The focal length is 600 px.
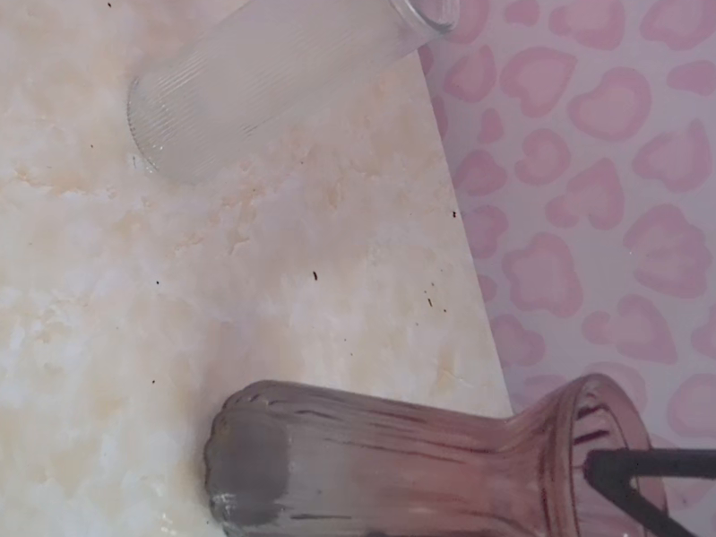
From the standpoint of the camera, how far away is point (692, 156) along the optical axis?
72.1 centimetres

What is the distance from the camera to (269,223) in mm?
488

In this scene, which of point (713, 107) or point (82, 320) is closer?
point (82, 320)

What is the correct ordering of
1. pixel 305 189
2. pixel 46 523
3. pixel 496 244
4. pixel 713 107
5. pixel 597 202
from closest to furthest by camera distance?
pixel 46 523 → pixel 305 189 → pixel 713 107 → pixel 597 202 → pixel 496 244

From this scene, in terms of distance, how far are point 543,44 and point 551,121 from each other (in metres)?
0.081

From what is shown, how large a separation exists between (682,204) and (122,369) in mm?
596

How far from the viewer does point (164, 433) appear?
369 millimetres

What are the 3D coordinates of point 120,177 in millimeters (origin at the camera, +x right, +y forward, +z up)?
(-157, 373, 56)

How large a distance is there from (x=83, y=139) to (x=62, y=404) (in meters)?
0.157

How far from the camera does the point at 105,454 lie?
0.331 meters

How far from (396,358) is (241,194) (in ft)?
0.713

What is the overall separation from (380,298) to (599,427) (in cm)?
28.9

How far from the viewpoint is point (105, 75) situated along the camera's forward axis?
0.377 meters

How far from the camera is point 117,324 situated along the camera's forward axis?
13.86 inches

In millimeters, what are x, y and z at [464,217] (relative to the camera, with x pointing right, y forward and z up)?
(117, 837, 63)

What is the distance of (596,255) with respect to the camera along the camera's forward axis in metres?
0.773

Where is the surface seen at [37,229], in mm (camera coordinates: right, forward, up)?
(-186, 316, 21)

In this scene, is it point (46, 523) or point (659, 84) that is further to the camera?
point (659, 84)

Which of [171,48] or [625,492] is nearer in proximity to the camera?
[625,492]

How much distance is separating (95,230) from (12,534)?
167 millimetres

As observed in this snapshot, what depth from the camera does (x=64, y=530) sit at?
30.3cm

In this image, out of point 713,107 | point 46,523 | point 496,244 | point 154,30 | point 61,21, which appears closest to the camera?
point 46,523

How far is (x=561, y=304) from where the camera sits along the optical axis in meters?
0.798
